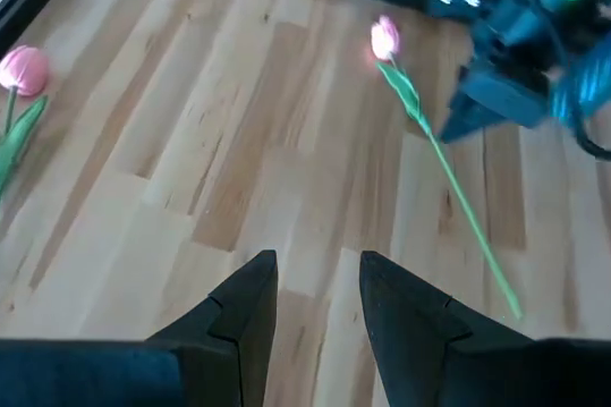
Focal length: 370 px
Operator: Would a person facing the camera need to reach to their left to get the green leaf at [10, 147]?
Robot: no
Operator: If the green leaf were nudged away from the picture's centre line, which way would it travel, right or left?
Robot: left
